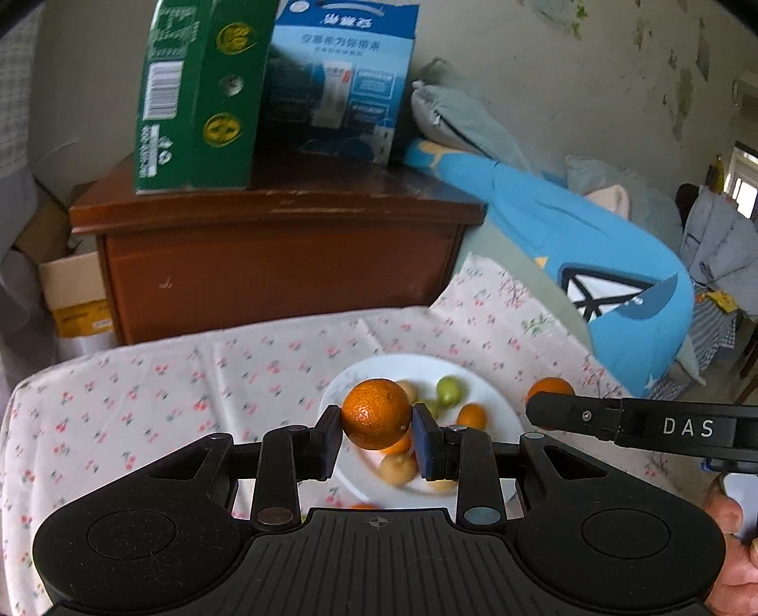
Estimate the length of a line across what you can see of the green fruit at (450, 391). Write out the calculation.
Actual size ≈ 3.1 cm
Edges: (447, 376), (453, 405)
Apparent size = √((453 - 447)² + (405 - 376)²) = 30 px
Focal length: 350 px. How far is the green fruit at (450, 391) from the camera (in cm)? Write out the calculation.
Depth = focal length × actual size / apparent size = 350 × 3.1 / 30 = 36.2 cm
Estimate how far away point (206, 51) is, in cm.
20.3
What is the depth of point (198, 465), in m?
0.09
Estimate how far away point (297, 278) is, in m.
0.40
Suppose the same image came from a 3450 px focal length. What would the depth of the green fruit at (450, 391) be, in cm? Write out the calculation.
Depth = focal length × actual size / apparent size = 3450 × 3.1 / 30 = 356.5 cm
